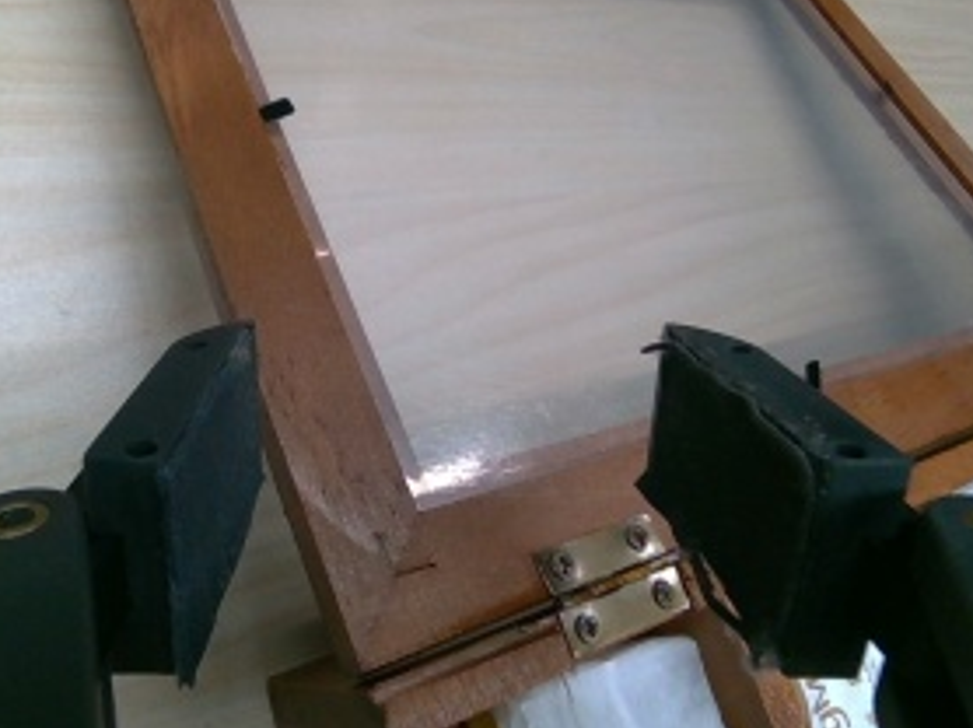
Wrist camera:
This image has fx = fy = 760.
From the lens, the brass hinge at (610, 572) is about 12 centimetres away.
